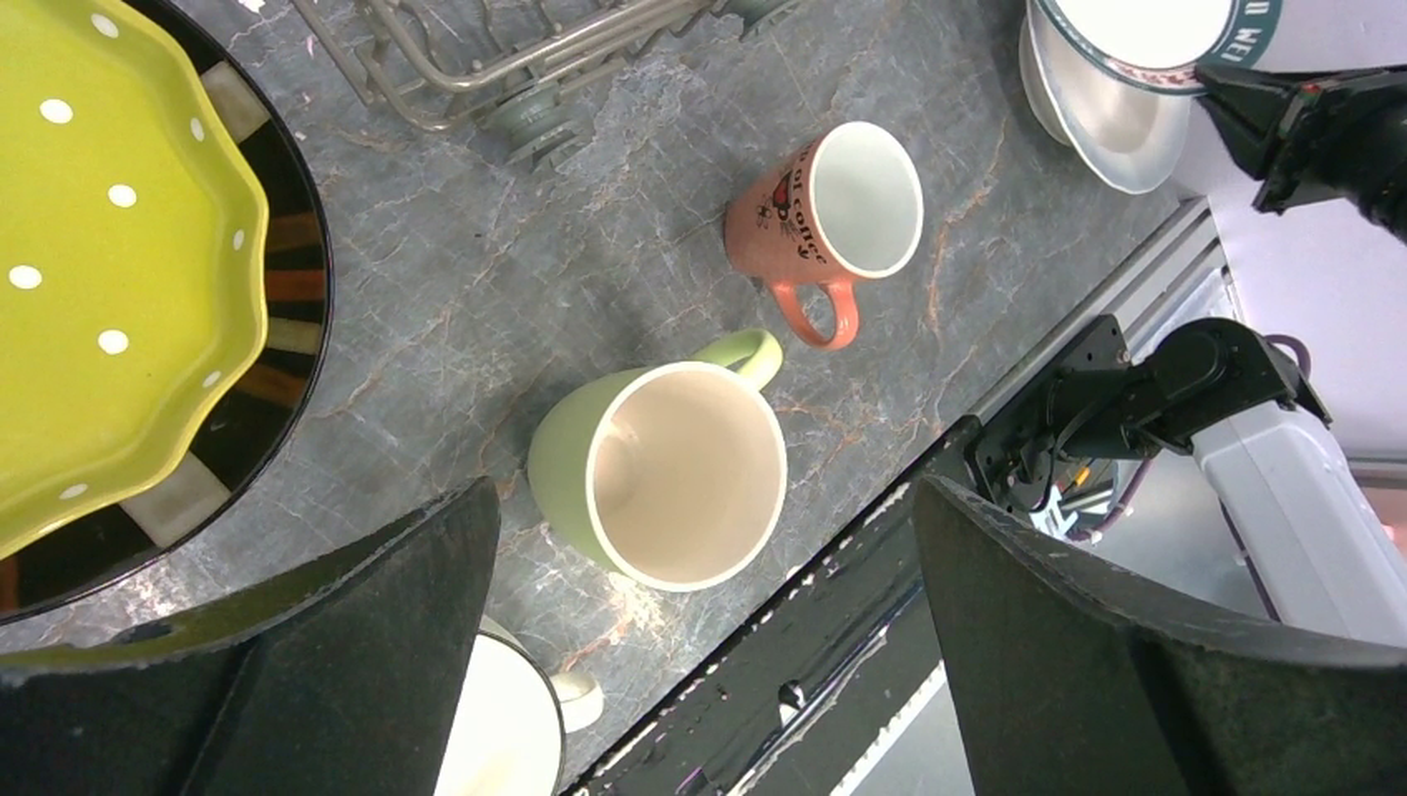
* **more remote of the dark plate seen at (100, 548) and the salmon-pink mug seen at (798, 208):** The salmon-pink mug
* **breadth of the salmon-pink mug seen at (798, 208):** 90 mm
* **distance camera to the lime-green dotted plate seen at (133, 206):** 231 mm
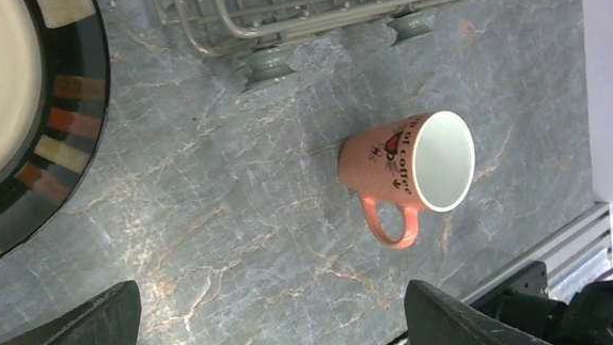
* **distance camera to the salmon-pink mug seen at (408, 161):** 305 mm
